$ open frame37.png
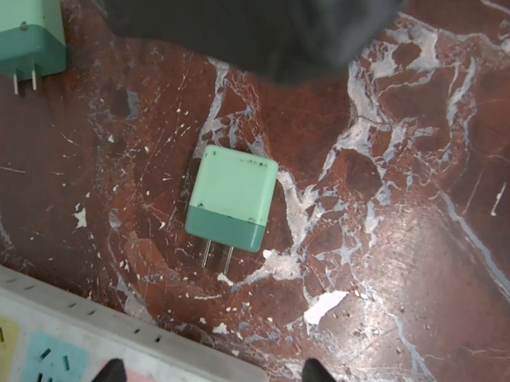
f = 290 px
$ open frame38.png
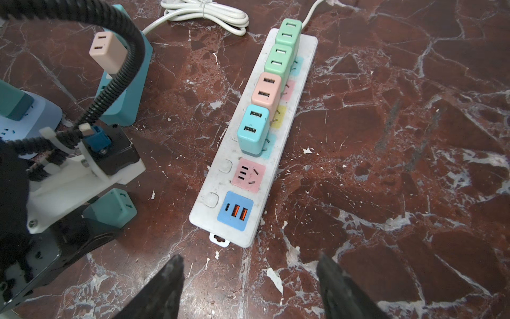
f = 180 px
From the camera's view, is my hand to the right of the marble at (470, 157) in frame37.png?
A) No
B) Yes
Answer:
A)
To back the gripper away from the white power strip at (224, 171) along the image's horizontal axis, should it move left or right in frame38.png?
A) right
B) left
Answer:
A)
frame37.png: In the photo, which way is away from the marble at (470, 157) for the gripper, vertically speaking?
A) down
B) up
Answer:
A)
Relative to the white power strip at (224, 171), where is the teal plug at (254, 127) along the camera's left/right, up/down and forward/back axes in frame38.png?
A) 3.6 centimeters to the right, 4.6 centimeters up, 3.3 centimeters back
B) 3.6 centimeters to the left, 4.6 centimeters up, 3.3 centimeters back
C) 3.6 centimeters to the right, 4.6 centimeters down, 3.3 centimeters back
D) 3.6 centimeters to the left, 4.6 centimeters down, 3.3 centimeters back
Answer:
A)
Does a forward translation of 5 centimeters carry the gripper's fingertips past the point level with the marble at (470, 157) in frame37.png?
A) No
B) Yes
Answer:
A)
